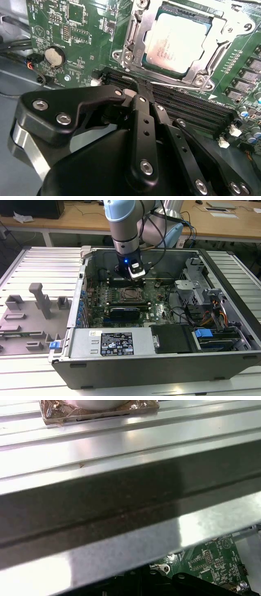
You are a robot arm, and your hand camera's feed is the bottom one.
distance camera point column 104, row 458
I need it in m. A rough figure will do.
I'd estimate 0.21 metres.

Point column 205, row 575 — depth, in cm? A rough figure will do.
That's 19 centimetres.

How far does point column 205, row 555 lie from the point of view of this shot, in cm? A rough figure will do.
Approximately 19 centimetres.

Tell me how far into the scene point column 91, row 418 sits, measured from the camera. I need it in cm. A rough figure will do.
Around 22 centimetres.

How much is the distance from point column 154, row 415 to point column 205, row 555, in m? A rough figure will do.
Looks like 0.20 metres.

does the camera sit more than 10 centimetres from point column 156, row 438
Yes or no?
yes

